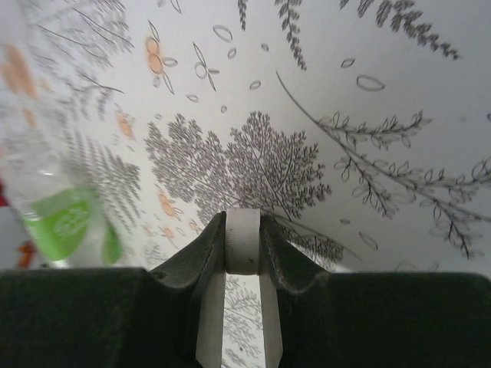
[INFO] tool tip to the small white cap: 20 mm
